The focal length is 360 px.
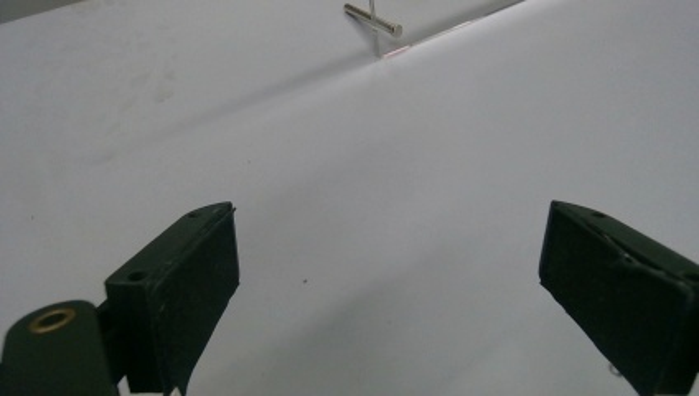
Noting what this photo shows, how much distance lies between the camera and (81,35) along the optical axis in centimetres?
28.4

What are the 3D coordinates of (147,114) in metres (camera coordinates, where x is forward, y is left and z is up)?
(0.219, 0.124, 0.051)

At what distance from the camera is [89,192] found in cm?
18.5

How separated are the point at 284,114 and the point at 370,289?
0.118 metres

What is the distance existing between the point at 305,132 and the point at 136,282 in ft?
0.486

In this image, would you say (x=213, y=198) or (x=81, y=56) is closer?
(x=213, y=198)

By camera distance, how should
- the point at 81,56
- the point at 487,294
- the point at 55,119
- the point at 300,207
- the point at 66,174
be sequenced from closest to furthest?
1. the point at 487,294
2. the point at 300,207
3. the point at 66,174
4. the point at 55,119
5. the point at 81,56

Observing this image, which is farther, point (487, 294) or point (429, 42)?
point (429, 42)

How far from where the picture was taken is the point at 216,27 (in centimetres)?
27.6

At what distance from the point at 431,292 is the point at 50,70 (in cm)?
30.5

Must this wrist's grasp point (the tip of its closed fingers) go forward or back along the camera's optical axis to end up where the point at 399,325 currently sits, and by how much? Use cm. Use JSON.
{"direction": "forward", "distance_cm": 2.1}

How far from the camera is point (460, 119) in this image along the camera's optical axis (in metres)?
0.197

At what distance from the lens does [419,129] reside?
194 mm

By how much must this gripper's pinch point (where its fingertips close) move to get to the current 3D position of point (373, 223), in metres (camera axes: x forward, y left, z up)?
(0.049, -0.001, -0.005)

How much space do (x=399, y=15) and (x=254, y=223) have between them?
19.8 cm

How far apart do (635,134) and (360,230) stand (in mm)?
152

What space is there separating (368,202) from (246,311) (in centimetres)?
7.1

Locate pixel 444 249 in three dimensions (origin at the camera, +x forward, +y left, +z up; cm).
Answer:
(15.1, -4.1, -2.2)

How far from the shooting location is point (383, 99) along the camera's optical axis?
0.694 feet

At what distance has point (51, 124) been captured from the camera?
0.726 ft

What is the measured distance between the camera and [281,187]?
0.177m

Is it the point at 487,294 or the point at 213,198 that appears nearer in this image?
the point at 487,294

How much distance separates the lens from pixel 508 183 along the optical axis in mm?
169

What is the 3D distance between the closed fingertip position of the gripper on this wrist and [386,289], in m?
0.043

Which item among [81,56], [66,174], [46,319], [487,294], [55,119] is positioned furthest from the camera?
[81,56]

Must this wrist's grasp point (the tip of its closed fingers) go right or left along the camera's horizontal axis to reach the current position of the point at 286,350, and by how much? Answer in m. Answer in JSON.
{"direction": "left", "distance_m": 0.034}

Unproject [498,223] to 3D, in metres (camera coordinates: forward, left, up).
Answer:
(0.157, -0.066, -0.012)
